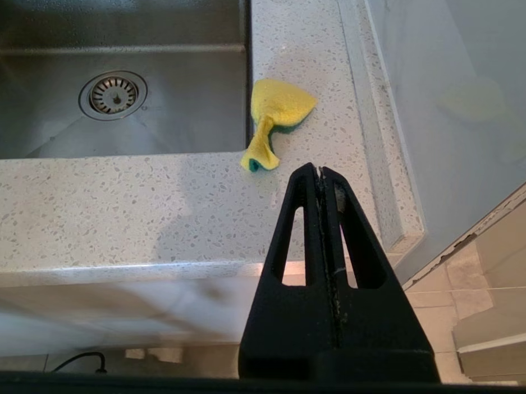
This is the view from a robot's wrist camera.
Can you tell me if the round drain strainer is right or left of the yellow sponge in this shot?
left
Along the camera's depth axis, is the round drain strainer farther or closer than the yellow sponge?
farther
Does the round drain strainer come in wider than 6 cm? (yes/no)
yes
